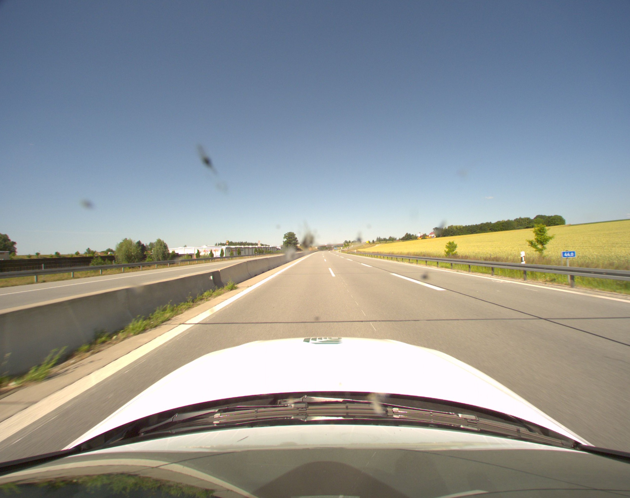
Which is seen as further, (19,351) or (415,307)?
(415,307)

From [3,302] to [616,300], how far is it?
19491mm

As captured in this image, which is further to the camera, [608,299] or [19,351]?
[608,299]

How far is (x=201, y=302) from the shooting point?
23.1 ft

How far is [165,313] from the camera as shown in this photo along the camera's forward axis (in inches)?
217

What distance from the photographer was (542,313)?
533 cm

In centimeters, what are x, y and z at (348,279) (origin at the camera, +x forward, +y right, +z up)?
(1189, 149, -158)

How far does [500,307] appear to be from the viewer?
5891 mm

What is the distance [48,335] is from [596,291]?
46.3 feet

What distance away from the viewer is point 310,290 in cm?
890

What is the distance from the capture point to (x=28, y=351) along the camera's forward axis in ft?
10.4

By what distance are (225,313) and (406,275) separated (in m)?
10.3

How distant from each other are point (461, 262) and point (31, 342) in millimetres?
18211

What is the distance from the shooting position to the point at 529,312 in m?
5.47

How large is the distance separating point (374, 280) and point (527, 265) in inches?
268

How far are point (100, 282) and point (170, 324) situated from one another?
13.2 metres

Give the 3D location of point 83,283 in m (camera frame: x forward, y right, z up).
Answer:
(13.43, -13.42, -2.00)

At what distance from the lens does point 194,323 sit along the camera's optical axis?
200 inches

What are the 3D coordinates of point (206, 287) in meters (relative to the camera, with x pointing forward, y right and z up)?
(8.56, -4.09, -1.43)

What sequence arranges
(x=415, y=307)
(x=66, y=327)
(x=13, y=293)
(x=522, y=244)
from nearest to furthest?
(x=66, y=327) < (x=415, y=307) < (x=13, y=293) < (x=522, y=244)

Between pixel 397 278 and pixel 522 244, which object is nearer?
pixel 397 278

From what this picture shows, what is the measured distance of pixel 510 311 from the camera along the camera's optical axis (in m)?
5.57

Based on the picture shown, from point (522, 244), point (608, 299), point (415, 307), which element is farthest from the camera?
point (522, 244)
